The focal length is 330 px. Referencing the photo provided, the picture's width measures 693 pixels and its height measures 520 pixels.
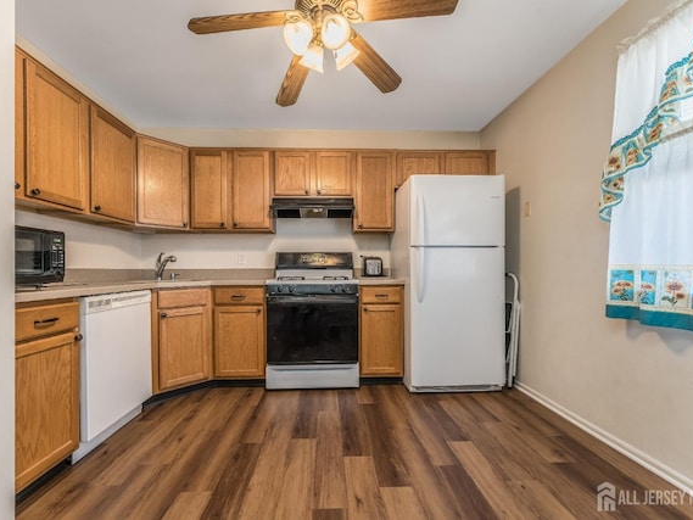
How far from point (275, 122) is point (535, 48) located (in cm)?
212

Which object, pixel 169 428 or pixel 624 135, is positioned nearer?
pixel 624 135

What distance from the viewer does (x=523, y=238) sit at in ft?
8.80

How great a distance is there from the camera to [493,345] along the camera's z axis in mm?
2630

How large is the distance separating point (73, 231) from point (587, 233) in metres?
3.51

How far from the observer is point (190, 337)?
259 centimetres

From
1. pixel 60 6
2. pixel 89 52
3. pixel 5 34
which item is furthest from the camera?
pixel 89 52

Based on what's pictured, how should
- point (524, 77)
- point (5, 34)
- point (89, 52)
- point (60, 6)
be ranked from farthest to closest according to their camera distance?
point (524, 77) → point (89, 52) → point (60, 6) → point (5, 34)

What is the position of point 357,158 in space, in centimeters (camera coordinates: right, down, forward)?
(10, -98, 316)

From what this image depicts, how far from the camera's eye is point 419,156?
3.20m

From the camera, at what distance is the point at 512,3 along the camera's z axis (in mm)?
1739

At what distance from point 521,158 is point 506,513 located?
243cm

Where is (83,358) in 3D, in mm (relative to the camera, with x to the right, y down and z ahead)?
(-1396, 522, 1686)

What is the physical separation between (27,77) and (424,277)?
105 inches

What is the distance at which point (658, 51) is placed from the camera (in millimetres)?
1549

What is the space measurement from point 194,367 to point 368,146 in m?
2.61

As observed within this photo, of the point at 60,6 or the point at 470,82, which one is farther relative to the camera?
the point at 470,82

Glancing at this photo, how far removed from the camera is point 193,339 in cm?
261

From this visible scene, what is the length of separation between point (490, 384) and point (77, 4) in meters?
3.57

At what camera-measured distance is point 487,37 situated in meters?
1.99

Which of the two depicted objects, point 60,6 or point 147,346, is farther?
point 147,346

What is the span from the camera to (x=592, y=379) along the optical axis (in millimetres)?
1972

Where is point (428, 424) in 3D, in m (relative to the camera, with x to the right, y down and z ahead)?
(0.51, 1.04, 2.09)
